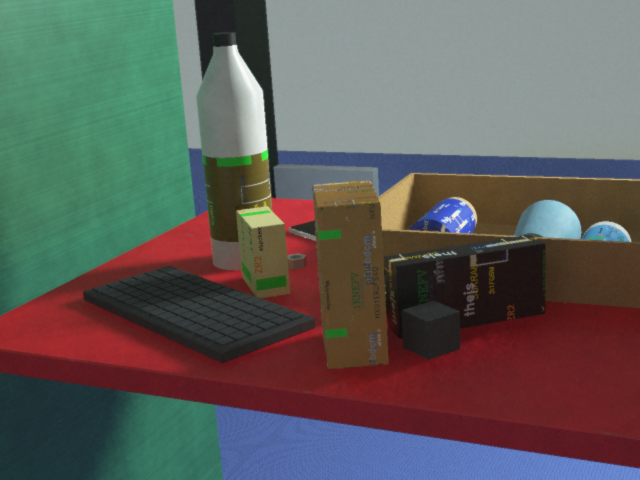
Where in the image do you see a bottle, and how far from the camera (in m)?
(231,147), 1.286 m

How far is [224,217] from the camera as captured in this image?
1316 millimetres

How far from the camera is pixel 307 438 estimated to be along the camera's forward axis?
2633 mm

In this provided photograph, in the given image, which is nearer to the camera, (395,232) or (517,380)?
(517,380)

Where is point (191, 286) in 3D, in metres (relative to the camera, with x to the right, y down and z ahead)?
(-0.160, 0.058, 1.229)

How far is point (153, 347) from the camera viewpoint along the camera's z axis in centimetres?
109.0

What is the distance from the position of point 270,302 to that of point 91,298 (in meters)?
0.239

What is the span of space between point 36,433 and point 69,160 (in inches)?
15.88

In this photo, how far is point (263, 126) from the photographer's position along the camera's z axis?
51.59 inches

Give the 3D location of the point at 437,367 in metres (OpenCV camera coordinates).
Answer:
(0.118, 0.128, 0.989)

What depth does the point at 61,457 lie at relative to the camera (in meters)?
1.496

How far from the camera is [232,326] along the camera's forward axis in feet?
3.573

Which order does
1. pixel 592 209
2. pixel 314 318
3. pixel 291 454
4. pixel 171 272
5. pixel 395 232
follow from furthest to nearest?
pixel 291 454 → pixel 592 209 → pixel 171 272 → pixel 395 232 → pixel 314 318

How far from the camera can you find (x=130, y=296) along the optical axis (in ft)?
3.961

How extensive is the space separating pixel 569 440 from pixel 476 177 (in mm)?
648

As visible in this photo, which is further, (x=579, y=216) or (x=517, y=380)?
(x=579, y=216)

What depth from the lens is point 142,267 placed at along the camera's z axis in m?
1.374

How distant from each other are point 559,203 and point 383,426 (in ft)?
1.500
